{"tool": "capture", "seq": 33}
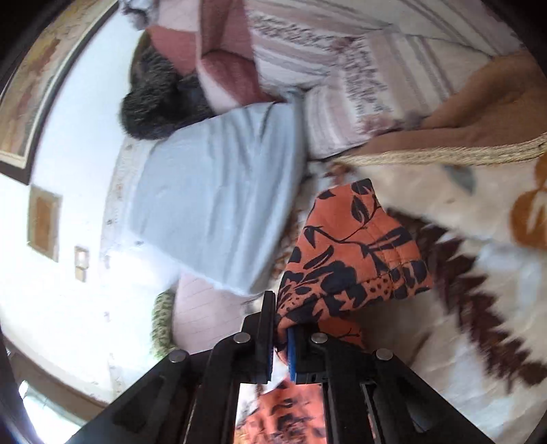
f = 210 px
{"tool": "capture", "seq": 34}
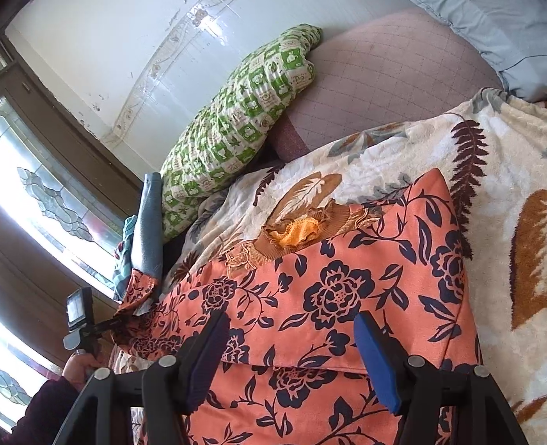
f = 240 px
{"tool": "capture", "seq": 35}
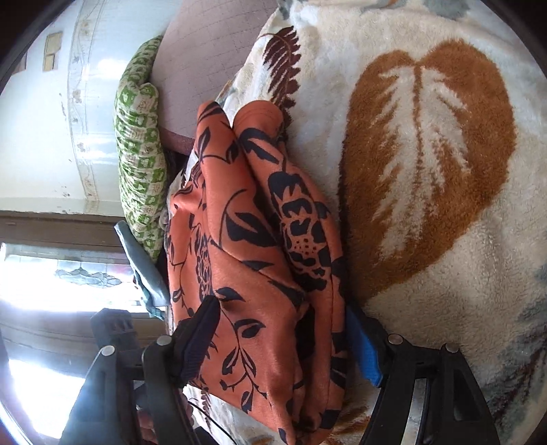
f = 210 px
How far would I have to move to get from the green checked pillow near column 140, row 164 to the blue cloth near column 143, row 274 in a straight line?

0.38 m

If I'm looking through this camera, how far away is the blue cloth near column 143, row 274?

0.61 m

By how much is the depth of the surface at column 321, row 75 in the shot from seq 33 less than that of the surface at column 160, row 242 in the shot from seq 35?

0.36 m

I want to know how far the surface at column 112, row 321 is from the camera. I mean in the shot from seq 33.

0.74 m

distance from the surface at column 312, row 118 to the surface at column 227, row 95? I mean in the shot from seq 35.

0.23 m

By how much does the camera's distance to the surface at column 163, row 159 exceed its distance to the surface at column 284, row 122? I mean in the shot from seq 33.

0.19 m

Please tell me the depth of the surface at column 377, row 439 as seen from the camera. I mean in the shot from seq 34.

0.11 m

